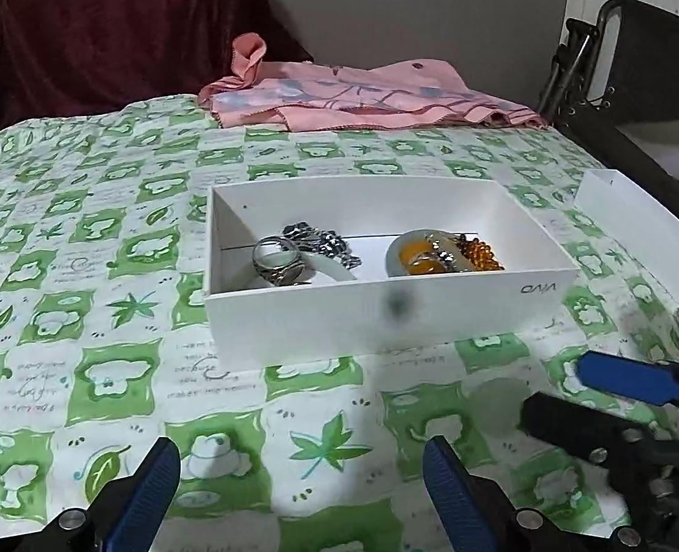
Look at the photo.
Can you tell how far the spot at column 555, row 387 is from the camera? Approx. 16.8 cm.
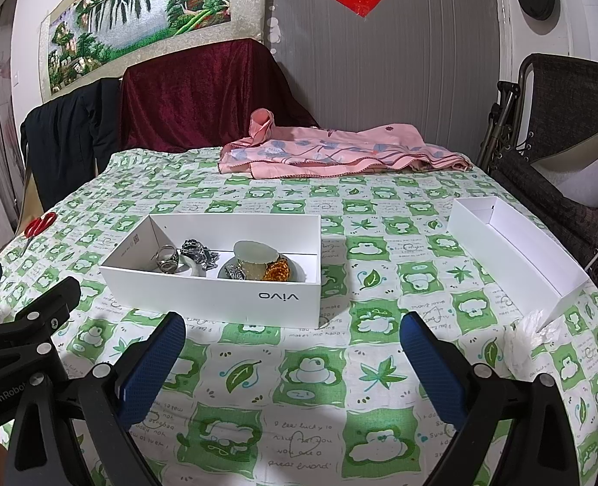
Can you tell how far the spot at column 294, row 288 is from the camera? Approx. 16.8 cm.
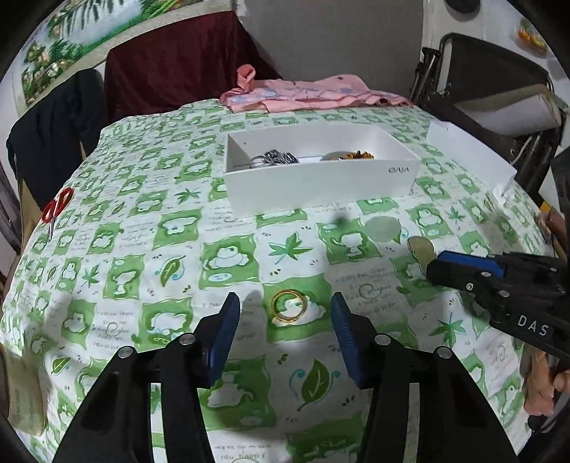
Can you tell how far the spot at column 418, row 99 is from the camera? Approx. 60.1 cm.
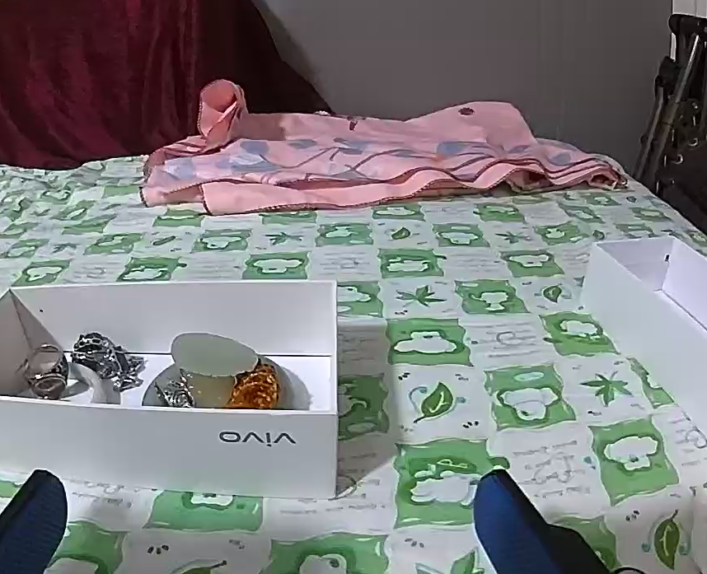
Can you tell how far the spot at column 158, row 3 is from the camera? Approx. 52.9 cm.
